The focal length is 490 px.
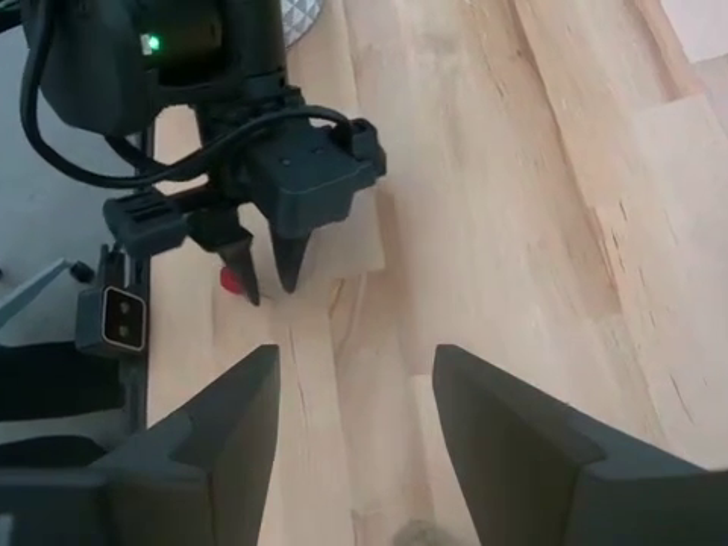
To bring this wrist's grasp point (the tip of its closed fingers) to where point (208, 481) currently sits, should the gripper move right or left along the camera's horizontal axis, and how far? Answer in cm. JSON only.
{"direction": "left", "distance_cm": 1.8}

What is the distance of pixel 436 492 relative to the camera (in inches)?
11.86

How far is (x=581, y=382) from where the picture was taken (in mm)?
307

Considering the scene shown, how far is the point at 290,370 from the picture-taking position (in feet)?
1.134

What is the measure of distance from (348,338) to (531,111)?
21.8 cm

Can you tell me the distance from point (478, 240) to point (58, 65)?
26.8cm

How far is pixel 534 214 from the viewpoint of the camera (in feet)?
1.149

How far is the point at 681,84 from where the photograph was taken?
0.362m

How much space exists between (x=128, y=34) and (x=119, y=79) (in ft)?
0.062

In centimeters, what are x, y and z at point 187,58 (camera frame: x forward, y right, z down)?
(21.6, -8.0, -9.7)

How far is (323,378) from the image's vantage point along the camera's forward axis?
0.339 metres

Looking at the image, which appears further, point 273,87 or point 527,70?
point 527,70

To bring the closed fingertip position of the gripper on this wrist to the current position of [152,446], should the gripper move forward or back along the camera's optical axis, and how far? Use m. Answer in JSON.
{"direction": "back", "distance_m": 0.050}

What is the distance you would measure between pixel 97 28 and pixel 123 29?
1.0 centimetres

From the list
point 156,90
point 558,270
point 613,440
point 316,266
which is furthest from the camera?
point 316,266

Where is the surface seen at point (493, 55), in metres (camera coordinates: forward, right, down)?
(0.403, 0.102, -0.174)

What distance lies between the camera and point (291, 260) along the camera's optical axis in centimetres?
33.7

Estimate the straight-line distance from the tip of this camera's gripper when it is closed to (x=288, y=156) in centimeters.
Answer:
16.3

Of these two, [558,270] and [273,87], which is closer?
[273,87]

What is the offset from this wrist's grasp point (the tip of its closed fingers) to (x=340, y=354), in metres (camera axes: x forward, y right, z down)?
(0.233, -0.017, 0.037)

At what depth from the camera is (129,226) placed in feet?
0.793

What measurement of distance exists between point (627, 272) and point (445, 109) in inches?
7.01

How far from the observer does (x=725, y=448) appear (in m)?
0.282

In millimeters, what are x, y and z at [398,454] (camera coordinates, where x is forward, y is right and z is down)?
(313, 21, 115)

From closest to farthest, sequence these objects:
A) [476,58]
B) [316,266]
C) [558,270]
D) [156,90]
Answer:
[156,90] < [558,270] < [316,266] < [476,58]

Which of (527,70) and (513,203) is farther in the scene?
(527,70)

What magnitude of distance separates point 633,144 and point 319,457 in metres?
0.301
